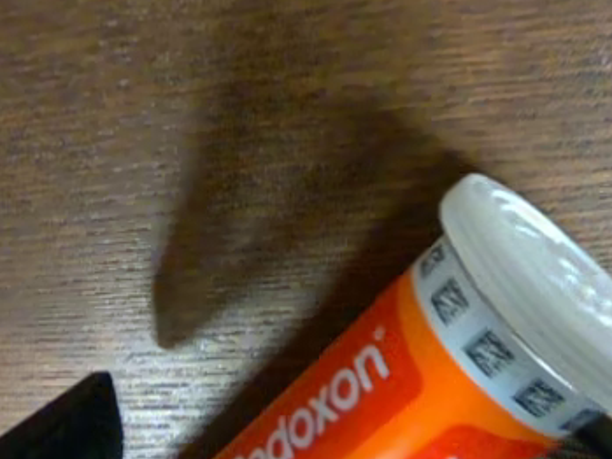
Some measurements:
Say whether pixel (35, 456) is located less than 170 millimeters from the camera that shot this. Return a boolean.
Answer:
true
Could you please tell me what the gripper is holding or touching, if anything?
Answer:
Nothing that can be clearly seen
How do pixel (514, 249) and pixel (165, 249) compare, which is closer to the camera?
Answer:
pixel (514, 249)
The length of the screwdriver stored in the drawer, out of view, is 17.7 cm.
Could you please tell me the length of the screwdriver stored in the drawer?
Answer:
17.7 cm
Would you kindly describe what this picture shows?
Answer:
An orange tube with a white cap and partly visible white lettering lies on a dark brown wooden surface, with shadows beside it and a dark shape at the lower left edge.
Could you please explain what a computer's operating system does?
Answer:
An operating system manages a computer's hardware and lets other programs run on it.
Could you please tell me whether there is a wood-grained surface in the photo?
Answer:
Yes, a brown wood-grained surface is visible.
